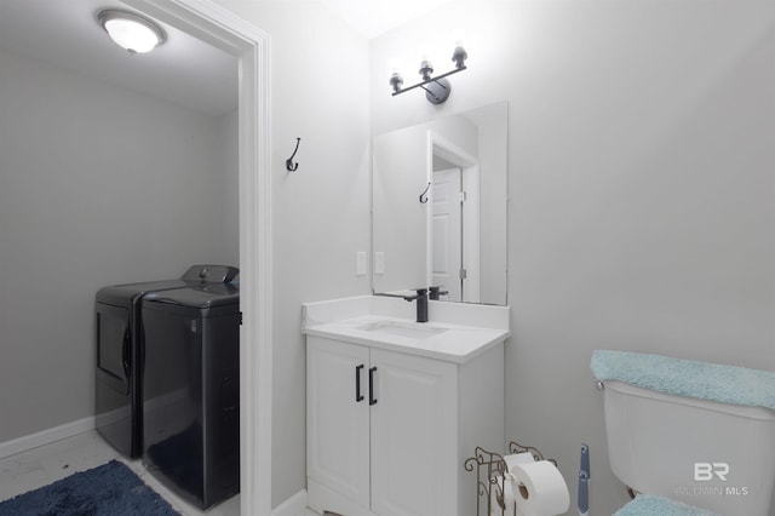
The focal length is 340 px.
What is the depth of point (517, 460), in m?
1.251
